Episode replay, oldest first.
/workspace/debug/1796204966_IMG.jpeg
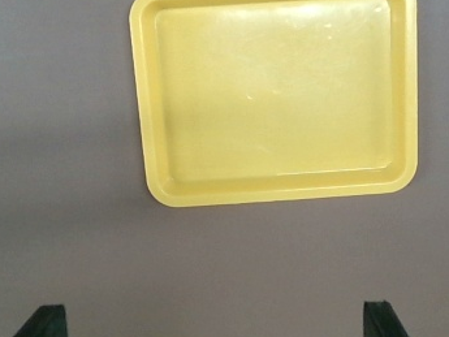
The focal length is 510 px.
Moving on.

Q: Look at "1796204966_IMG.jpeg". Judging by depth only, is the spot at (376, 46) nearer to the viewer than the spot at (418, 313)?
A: Yes.
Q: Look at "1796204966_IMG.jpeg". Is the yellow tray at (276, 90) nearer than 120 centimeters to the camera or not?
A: Yes.
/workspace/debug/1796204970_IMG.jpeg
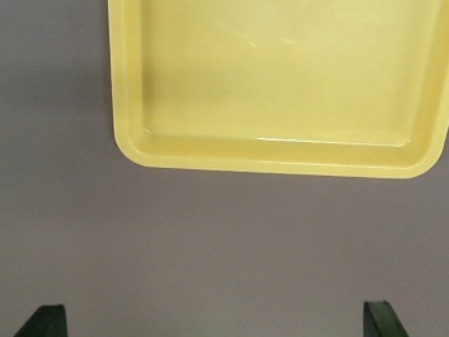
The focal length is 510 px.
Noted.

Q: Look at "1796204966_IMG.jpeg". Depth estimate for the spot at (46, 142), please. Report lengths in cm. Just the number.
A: 64.7
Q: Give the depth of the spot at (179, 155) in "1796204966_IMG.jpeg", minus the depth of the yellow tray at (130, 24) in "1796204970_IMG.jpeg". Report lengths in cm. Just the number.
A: 17.8
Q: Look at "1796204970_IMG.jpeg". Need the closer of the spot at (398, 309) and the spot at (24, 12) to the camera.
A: spot at (24, 12)
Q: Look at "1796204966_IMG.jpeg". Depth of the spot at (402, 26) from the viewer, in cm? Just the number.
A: 57.6
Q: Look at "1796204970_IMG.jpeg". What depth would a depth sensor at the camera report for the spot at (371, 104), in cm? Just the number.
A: 51.0
